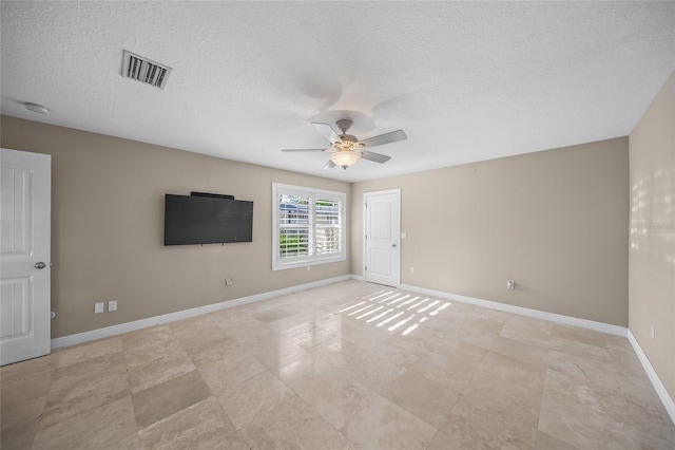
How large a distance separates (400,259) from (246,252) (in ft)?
10.4

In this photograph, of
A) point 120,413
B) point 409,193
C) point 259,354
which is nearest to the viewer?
point 120,413

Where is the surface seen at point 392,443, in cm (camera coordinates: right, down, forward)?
(35, 139, 156)

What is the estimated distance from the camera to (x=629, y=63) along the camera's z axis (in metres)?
1.73

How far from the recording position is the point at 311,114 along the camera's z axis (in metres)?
2.48

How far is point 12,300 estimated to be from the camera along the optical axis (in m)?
2.49

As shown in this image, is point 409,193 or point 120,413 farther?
point 409,193

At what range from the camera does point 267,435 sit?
162 centimetres

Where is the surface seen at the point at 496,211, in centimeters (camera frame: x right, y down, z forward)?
(264, -22, 408)

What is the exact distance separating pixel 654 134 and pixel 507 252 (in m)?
2.16

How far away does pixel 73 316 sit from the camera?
2.86 metres

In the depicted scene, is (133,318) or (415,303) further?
(415,303)

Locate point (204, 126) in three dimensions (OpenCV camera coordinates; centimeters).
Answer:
(-152, -112, 280)

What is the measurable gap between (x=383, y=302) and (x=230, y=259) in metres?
2.77

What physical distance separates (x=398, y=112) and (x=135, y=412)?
3330 mm

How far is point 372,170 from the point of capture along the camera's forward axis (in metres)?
4.91

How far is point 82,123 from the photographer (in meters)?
2.72

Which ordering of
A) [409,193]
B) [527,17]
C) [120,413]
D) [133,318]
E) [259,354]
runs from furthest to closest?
[409,193], [133,318], [259,354], [120,413], [527,17]

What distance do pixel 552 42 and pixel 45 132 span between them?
4731 millimetres

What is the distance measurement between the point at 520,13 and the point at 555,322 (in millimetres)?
3934

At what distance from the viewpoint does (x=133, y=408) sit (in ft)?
6.13

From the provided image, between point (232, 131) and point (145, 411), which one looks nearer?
point (145, 411)

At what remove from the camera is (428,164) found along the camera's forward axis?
175 inches
